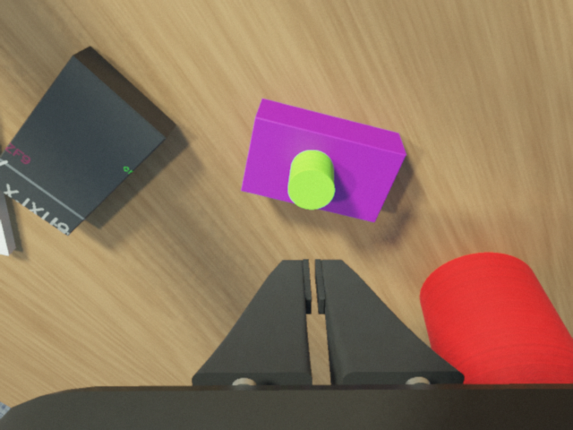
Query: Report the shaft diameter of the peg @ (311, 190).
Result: roughly 2.1cm
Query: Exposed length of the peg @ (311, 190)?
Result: roughly 1.9cm
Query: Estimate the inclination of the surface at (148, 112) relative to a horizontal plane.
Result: roughly 90 deg
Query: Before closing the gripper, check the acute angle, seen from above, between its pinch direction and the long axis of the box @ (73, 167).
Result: roughly 42 deg
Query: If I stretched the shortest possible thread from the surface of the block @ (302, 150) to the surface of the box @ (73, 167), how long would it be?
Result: roughly 4.3cm
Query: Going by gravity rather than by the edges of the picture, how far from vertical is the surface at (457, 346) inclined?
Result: roughly 0 deg
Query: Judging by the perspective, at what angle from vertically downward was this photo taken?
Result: roughly 37 deg
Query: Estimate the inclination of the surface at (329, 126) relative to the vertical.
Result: roughly 0 deg
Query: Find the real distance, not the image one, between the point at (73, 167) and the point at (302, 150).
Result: roughly 12.6cm
